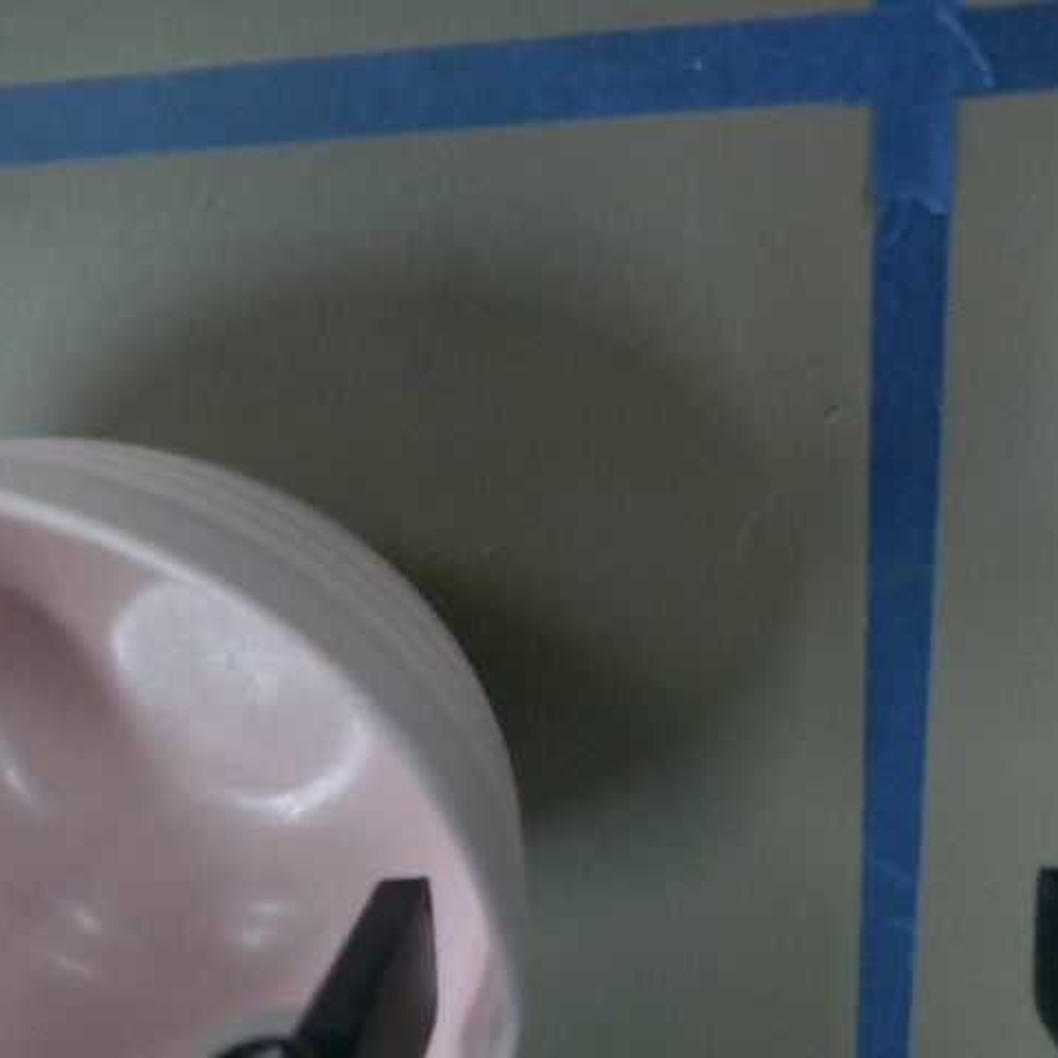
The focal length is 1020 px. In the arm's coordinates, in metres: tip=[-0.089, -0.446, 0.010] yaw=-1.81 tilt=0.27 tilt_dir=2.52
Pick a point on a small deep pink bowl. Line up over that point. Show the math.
Small deep pink bowl: at (142, 794)
Spot straight below the gripper: (732, 831)
Gap right in the image ~ -0.101 m
Gap up in the image ~ 0.008 m
Image right, in the arm's axes = (cos(yaw), sin(yaw)) = (cos(-1.81), sin(-1.81)) = (-0.237, -0.972)
Image up, in the arm's axes = (-sin(yaw), cos(yaw)) = (0.972, -0.237)
Move = gap right * image right + gap up * image up = -0.101 * (-0.237, -0.972) + 0.008 * (0.972, -0.237) = (0.032, 0.096) m
Target = tip + move = (-0.089, -0.446) + (0.032, 0.096) = (-0.057, -0.350) m
Length of the move = sqrt(0.032**2 + 0.096**2) = 0.101 m
Lined up before moving (within 0.02 m)? 0.101 >= 0.02, so no
